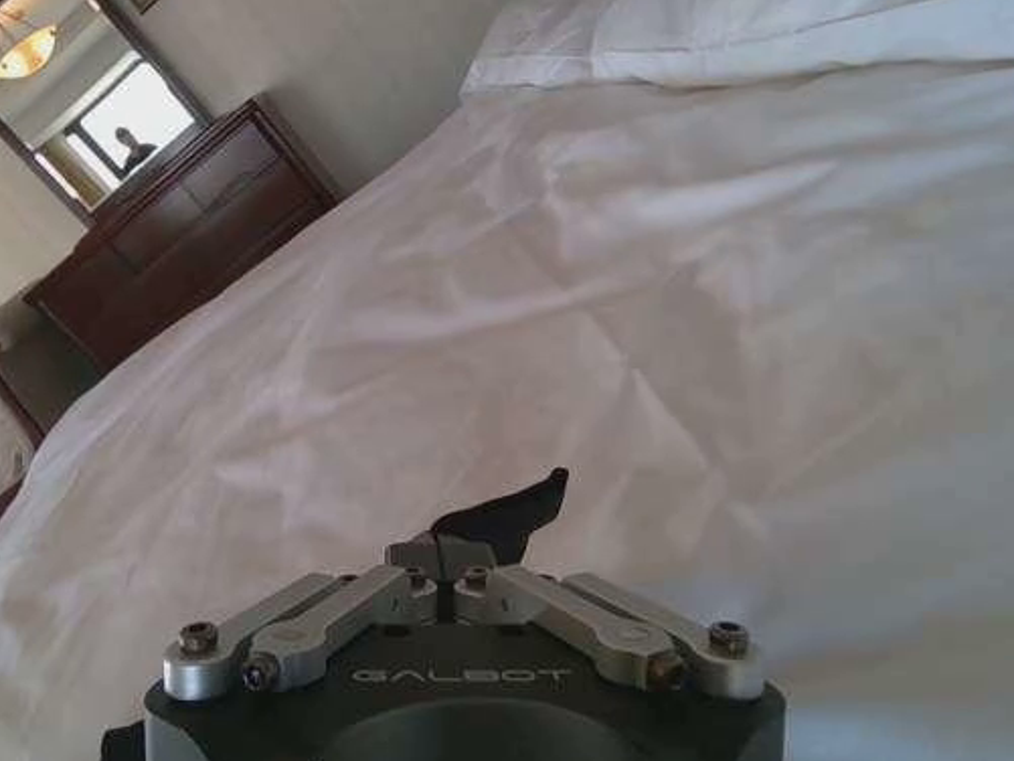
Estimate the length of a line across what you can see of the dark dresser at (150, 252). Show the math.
Actual size: about 115.4 cm
Endpoints: (57, 323), (295, 144)
Apparent size = sqrt((295 - 57)^2 + (323 - 144)^2) = 298 px
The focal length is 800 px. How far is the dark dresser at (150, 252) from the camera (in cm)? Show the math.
Depth = focal length * actual size / apparent size = 800 * 115.4 / 298 = 309.8 cm
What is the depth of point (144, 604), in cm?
59.0
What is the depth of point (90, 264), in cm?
299.3
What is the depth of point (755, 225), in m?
0.433
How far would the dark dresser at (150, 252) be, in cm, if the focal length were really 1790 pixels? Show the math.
Depth = focal length * actual size / apparent size = 1790 * 115.4 / 298 = 693.2 cm
